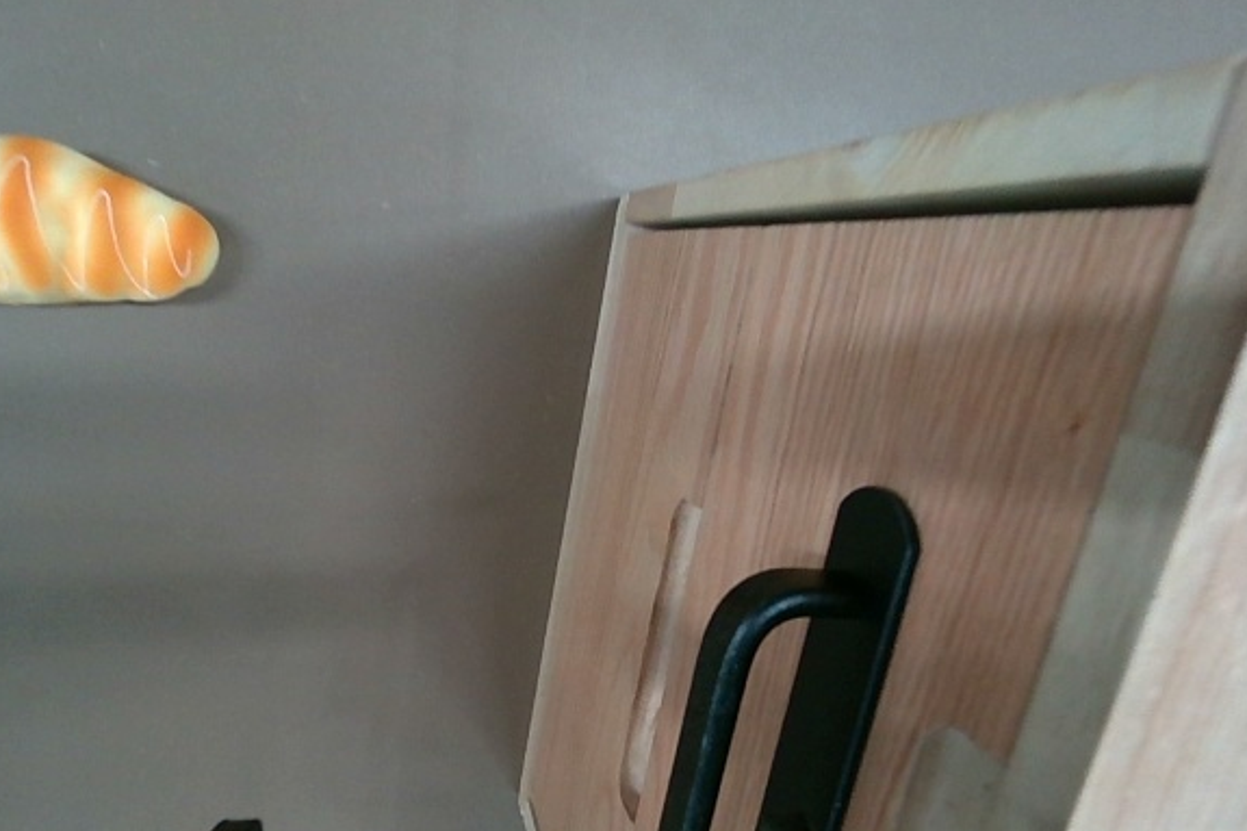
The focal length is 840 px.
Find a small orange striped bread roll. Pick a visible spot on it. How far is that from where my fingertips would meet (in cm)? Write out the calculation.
Where the fingertips would meet: pixel (507, 790), depth ≈ 16.3 cm
Small orange striped bread roll: pixel (16, 220), depth ≈ 31.9 cm
Ahead = object depth − fingertip depth = 31.9 − 16.3 = 15.6 cm
Right of the fingertips ≈ -20.0 cm
Down from the fingertips ≈ -16.7 cm
Total distance = √(ahead² + right² + down²) = √(15.6² + (-20.0)² + (-16.7)²) = 30.4 cm
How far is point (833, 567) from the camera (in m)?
0.192
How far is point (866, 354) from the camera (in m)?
0.192
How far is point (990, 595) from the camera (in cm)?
14.8
